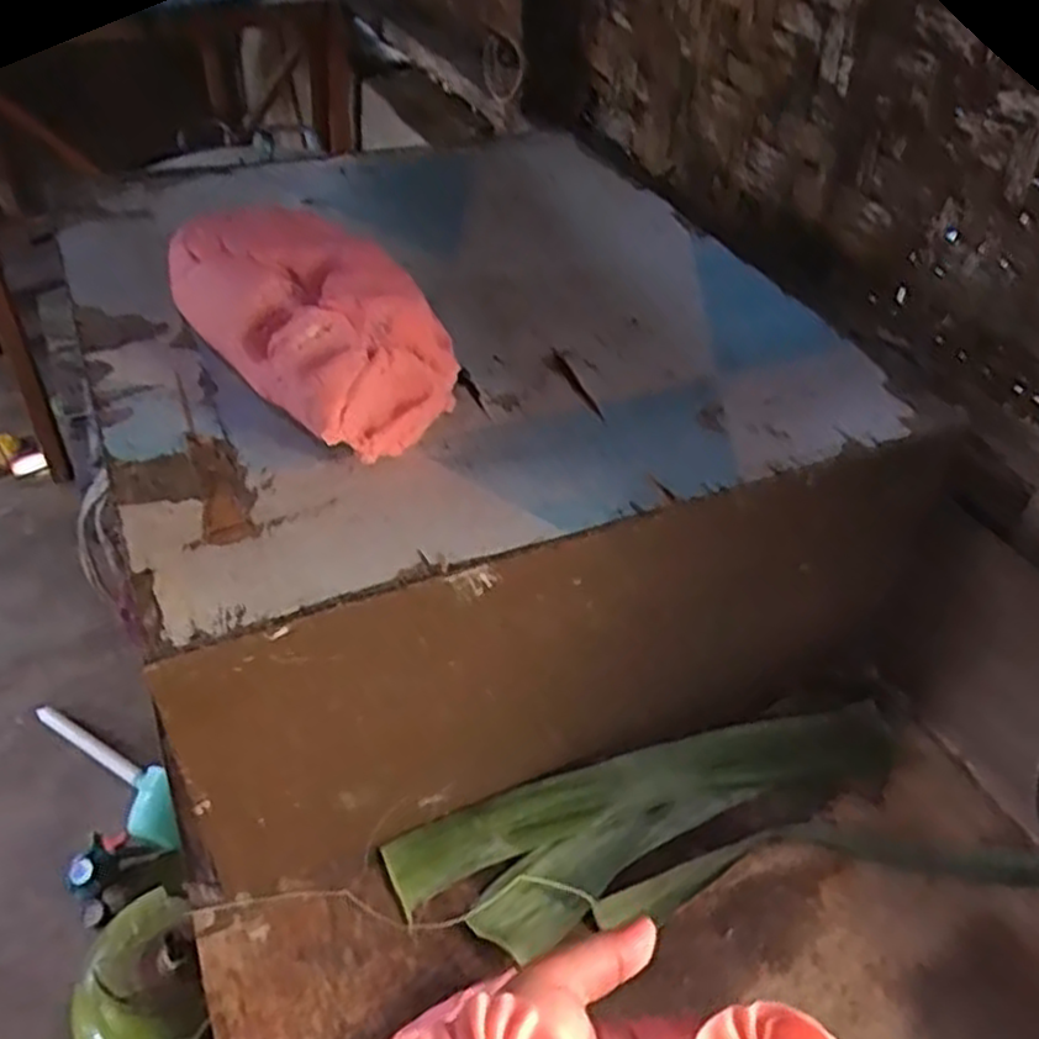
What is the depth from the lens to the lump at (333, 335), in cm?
57.0
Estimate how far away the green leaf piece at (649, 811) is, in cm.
63.3
